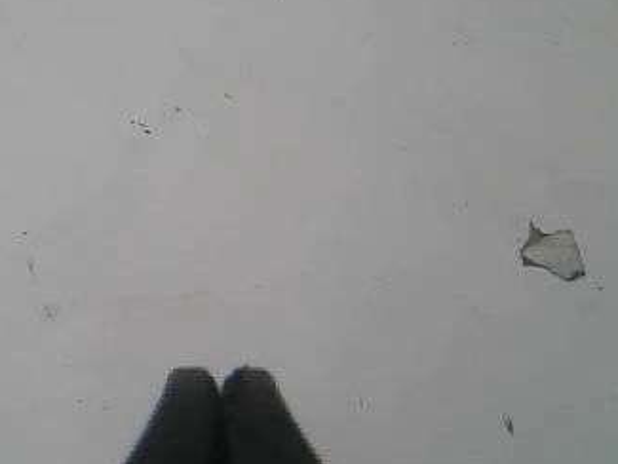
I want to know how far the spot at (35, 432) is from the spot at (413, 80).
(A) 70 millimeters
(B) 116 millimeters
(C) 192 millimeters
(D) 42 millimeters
(C)
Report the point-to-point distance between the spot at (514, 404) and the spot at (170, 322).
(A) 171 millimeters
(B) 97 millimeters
(B)
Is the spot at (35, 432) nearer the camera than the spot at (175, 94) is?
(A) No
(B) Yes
(B)
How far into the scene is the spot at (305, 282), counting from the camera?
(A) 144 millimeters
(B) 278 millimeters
(B)
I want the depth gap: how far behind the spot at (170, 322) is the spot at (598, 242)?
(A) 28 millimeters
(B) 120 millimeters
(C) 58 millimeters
(C)
